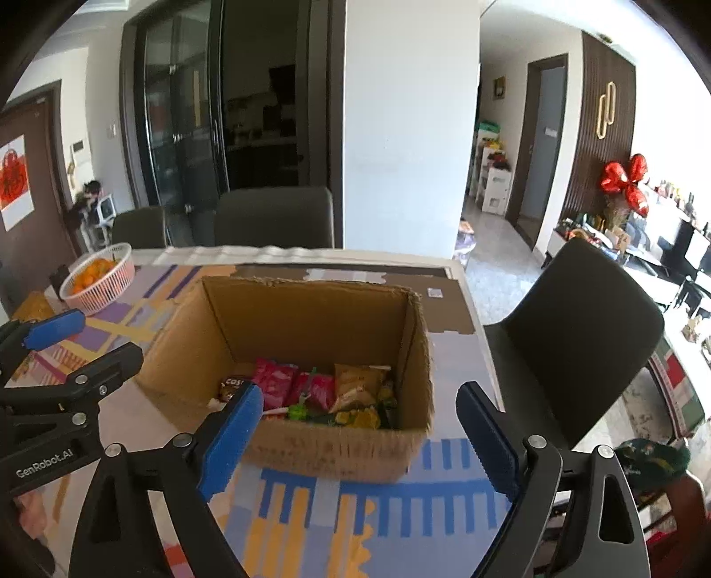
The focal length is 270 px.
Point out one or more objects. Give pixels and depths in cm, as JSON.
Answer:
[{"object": "orange-brown bag", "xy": [360, 378], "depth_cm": 29.2}, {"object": "open cardboard box", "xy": [311, 320], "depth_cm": 28.6}]

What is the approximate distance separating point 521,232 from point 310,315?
3144 mm

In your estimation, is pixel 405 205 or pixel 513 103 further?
pixel 513 103

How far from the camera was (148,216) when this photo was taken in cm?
67.3

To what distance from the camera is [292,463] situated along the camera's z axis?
21.0 centimetres

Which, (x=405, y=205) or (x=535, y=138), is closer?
(x=405, y=205)

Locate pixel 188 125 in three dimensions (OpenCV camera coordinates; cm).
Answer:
(-103.0, -108.7, 114.0)

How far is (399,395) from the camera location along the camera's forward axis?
29.6 centimetres

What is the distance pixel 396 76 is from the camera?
2.828ft

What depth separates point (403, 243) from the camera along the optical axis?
139.5 centimetres

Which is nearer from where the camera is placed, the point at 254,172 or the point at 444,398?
the point at 444,398

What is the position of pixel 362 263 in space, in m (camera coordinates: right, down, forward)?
(0.006, -0.090, 0.581)

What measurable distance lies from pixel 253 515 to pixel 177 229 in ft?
6.655

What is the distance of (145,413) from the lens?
0.907 ft

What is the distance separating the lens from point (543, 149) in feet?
7.321

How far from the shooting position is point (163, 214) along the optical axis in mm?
674

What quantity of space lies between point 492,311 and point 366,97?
1412 millimetres

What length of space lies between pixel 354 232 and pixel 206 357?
1.199 metres
